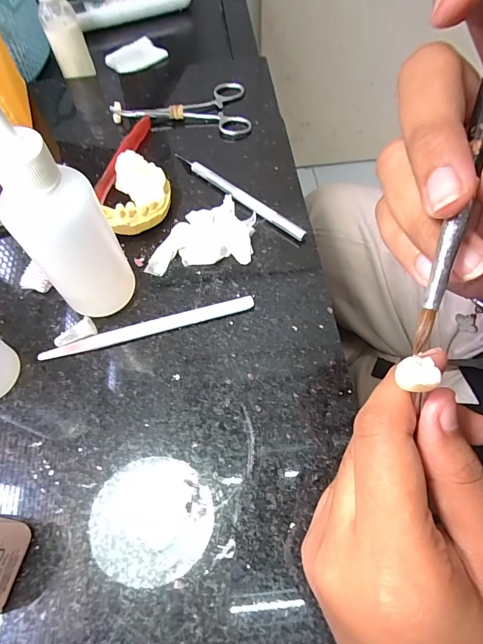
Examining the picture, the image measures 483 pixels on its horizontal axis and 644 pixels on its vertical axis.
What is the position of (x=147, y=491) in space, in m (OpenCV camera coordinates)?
(-0.050, 0.090, 0.202)

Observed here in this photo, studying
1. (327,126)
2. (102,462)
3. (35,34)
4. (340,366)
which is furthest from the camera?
(327,126)

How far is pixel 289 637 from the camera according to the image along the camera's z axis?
0.557 feet

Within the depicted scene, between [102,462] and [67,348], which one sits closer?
[102,462]

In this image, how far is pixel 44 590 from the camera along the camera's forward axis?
18.1 cm

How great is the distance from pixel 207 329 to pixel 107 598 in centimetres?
15.1

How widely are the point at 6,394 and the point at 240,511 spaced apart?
0.510ft

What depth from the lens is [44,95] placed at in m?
0.40

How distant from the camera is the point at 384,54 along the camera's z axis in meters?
1.09

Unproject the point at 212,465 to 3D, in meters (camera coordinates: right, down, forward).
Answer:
(-0.016, 0.078, 0.207)

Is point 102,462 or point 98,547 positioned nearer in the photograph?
point 98,547

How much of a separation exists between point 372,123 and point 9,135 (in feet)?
4.49

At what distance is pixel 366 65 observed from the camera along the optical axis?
111.6cm

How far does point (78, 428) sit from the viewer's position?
0.719 ft

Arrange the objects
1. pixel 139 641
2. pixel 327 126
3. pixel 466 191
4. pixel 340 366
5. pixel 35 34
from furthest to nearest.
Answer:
pixel 327 126 > pixel 35 34 > pixel 340 366 > pixel 139 641 > pixel 466 191

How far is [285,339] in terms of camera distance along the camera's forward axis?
0.801ft

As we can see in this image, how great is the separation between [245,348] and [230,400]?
3.5 centimetres

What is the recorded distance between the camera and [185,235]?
27.6cm

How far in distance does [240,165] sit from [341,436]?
229 millimetres

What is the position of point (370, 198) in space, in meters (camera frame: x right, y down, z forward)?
(0.131, -0.126, 0.401)

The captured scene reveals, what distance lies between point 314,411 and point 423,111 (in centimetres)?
15.7

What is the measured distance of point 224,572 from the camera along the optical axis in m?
0.18

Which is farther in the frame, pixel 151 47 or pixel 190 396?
pixel 151 47
